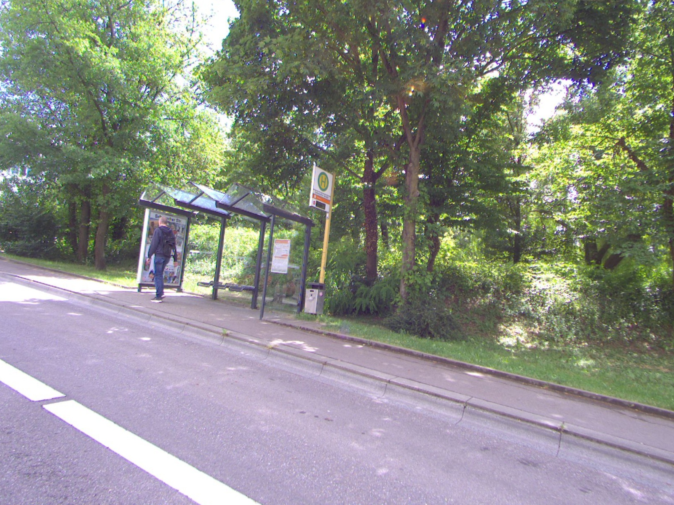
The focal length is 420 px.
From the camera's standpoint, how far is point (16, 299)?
856cm

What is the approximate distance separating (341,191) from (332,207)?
213 inches

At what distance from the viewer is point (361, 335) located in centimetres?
813

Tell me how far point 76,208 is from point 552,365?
21.9 meters

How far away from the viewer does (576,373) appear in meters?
7.01

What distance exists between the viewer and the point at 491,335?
10.7 meters

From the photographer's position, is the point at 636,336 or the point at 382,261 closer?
the point at 636,336

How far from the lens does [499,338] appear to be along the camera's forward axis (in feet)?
34.6

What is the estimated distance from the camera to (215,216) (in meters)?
11.7

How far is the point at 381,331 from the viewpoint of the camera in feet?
29.3

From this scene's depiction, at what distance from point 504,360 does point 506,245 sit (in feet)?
42.5

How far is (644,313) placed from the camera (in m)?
10.7

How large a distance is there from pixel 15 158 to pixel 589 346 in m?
17.3

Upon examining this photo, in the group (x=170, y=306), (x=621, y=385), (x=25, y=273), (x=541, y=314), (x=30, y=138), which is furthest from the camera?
(x=30, y=138)

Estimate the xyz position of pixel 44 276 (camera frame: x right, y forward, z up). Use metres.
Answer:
(-8.48, 12.38, -0.68)

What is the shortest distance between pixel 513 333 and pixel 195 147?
17.9 m

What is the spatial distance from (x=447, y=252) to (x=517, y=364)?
10.7m

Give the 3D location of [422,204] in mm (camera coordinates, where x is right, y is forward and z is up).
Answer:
(2073, 9940, 1110)

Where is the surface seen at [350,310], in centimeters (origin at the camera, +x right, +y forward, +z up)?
(41, 1244, -168)

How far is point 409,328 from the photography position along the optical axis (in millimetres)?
9485

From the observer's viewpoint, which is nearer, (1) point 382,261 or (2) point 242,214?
(2) point 242,214

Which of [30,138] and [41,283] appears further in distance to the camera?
[30,138]

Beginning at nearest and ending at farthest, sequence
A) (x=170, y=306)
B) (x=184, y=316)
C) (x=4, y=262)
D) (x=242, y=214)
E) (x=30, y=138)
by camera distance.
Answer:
1. (x=184, y=316)
2. (x=170, y=306)
3. (x=242, y=214)
4. (x=30, y=138)
5. (x=4, y=262)
